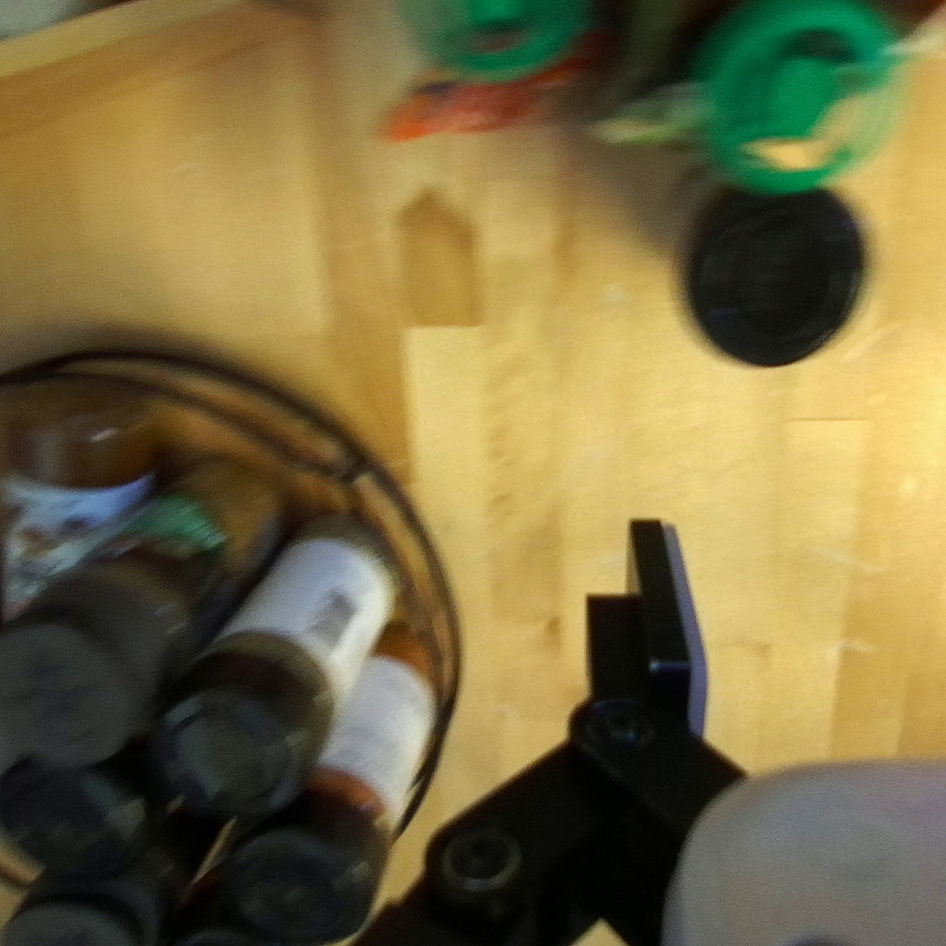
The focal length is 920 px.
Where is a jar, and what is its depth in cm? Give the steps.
Position in the image: (773, 277)
Endpoints: (681, 276), (863, 279)
Span in the image = √((863 - 681)² + (279 - 276)²) = 182 px
True span ≈ 4.2 cm
Distance = focal length × true span / span in the image = 920 × 4.2 / 182 = 21.2 cm
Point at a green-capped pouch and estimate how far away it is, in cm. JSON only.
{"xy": [796, 88], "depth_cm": 15.1}
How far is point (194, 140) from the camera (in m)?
0.31
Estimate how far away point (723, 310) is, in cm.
21.7
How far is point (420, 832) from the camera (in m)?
0.42
